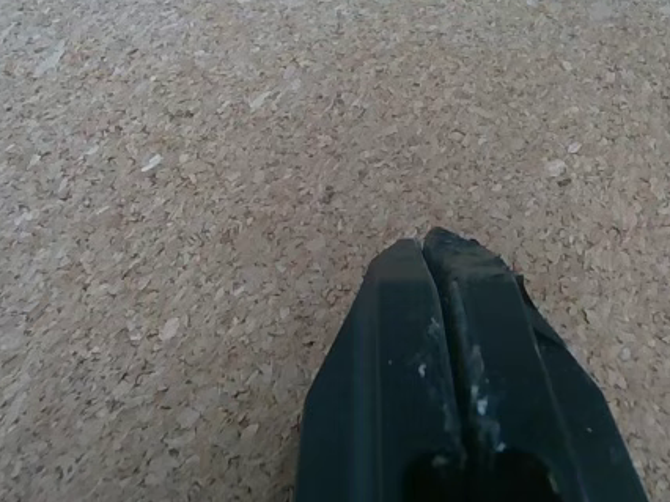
d_depth(the surface at (436, 153), the surface at (115, 403)) ... 2.4cm
the surface at (18, 47) camera range ... 14.4cm
the surface at (436, 153) to the surface at (357, 324) dist ... 5.3cm
direct distance the surface at (392, 104)–the surface at (576, 16) ... 5.5cm
the surface at (392, 104) z distance from camera ... 12.9cm
depth order the surface at (455, 206) vs the surface at (357, 324) - farther ... the surface at (455, 206)
the surface at (576, 16) depth ... 14.3cm
true distance the surface at (18, 47) to the surface at (455, 206) ... 10.7cm
